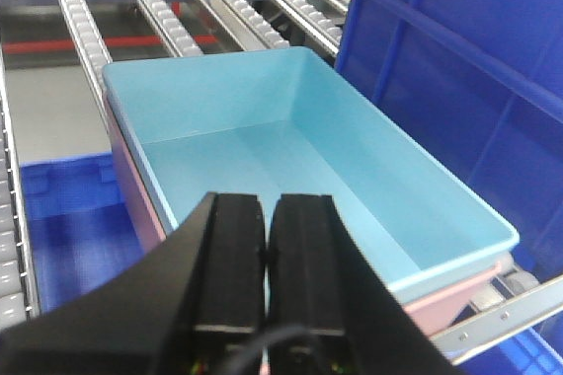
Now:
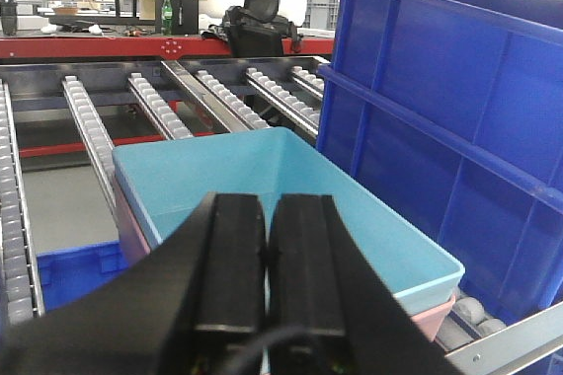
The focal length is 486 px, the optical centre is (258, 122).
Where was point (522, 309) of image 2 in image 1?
[558, 263]
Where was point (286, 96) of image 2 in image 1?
[303, 4]
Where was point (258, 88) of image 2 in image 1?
out of view
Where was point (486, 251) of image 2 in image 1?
[525, 200]
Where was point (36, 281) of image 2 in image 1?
[20, 211]
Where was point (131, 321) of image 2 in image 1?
on the gripper
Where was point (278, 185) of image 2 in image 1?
[293, 113]
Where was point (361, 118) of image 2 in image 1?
[391, 38]
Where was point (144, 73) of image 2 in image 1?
out of view
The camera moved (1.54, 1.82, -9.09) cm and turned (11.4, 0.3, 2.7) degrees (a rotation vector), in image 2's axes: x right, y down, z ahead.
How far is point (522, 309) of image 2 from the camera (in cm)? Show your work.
Match in image 1: (558, 263)
Lens distortion: small
Without the rotation = (558, 263) rotated by (-11.4, -0.3, -2.7) degrees = (587, 359)
Parallax in x = 587 - 522 = 65 px
Pixels from centre = 587 - 258 = 329 px
Depth = (focal length × move right - pixels from centre × move ahead) / parallax = (486 × 1.54 - 329 × (-9.09)) / 65 = (748.44 - (-2990.61)) / 65 = 3739.05 / 65 = 57.5 cm
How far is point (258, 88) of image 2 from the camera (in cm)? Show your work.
Match in image 1: out of view, so can't triangulate
Depth ≈ 132.1 cm
